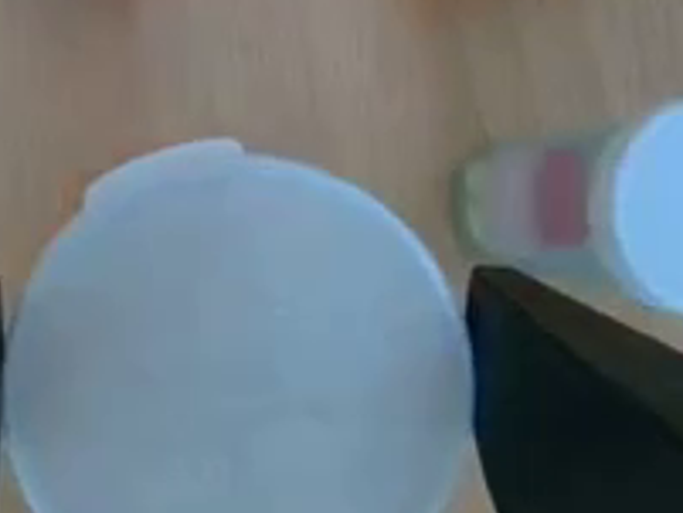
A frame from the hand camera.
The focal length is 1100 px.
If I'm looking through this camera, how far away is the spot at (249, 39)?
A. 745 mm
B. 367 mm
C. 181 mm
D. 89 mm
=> C
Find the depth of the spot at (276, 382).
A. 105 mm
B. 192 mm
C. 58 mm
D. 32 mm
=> A
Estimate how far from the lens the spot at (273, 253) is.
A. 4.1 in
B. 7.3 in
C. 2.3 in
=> A
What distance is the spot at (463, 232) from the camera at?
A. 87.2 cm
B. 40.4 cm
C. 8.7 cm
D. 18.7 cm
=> D
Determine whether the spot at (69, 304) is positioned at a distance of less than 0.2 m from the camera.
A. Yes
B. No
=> A
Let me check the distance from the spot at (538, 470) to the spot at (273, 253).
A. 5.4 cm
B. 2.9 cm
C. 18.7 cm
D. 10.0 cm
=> B
